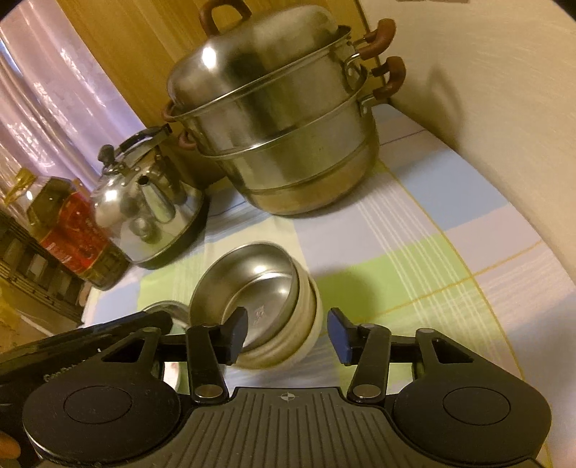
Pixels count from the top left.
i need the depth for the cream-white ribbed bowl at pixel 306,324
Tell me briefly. About 22.3cm from the camera.
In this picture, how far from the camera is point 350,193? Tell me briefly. Roughly 39.9cm.
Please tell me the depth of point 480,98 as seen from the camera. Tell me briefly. That's 24.1cm.
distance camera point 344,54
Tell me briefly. Looks like 24.3cm.
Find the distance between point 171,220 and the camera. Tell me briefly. Approximately 44.8cm.
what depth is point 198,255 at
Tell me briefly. 47.3cm, roughly.
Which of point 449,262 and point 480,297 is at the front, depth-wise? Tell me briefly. Point 480,297 is in front.
